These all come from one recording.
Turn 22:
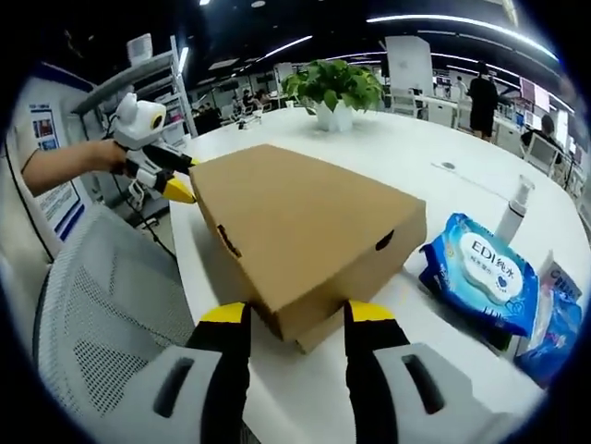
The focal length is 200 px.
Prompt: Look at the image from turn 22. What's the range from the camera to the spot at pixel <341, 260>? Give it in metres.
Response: 0.096

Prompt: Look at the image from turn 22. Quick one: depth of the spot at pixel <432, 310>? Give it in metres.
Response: 0.148

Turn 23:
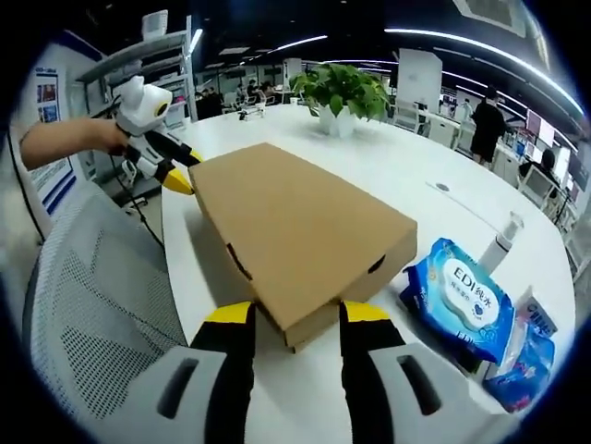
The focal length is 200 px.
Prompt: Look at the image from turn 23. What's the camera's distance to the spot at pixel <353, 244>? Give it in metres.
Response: 0.132

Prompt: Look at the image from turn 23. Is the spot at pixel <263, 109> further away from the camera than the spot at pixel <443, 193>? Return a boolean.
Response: True

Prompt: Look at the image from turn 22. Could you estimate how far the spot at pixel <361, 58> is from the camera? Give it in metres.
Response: 4.338

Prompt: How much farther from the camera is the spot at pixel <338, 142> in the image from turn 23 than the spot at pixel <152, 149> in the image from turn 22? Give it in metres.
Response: 0.399

